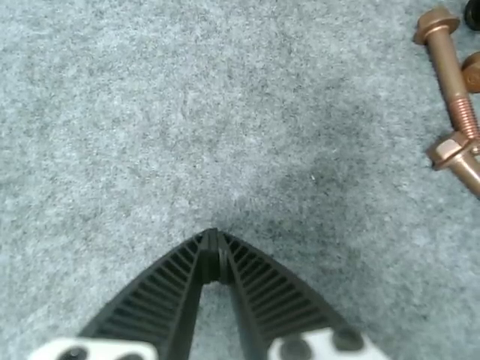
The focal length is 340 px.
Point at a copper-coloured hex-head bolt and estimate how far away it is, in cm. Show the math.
Location: (451, 153)
Edges: (454, 172), (475, 140)
Apparent size = sqrt((475 - 454)^2 + (172 - 140)^2) = 38 px
Physical size ≈ 1.8 cm
Depth = focal length * physical size / apparent size = 340 * 1.8 / 38 = 16.1 cm
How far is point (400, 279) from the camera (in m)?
0.146
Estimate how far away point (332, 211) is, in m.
0.156
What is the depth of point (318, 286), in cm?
14.6
